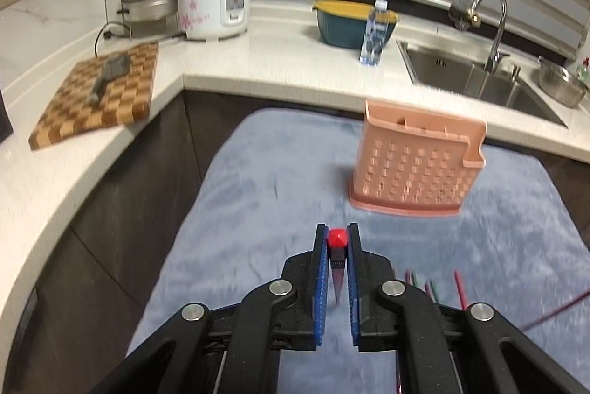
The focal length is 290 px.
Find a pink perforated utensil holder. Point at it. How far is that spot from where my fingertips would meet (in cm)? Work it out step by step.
Where the fingertips would meet: at (336, 232), depth ~ 13.1 cm
Pink perforated utensil holder: at (420, 160), depth ~ 36.6 cm
Ahead = object depth - fingertip depth = 36.6 - 13.1 = 23.5 cm
Right of the fingertips ~ 11.0 cm
Down from the fingertips ~ -3.1 cm
Straight-line distance = sqrt(ahead**2 + right**2 + down**2) = sqrt(23.5**2 + 11.0**2 + (-3.1)**2) = 26.1 cm
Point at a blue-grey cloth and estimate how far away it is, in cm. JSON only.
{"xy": [278, 179], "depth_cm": 45.0}
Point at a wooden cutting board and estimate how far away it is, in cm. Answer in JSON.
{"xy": [133, 97], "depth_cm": 44.1}
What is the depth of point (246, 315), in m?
0.066
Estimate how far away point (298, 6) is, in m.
1.025
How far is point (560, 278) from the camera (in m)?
0.329
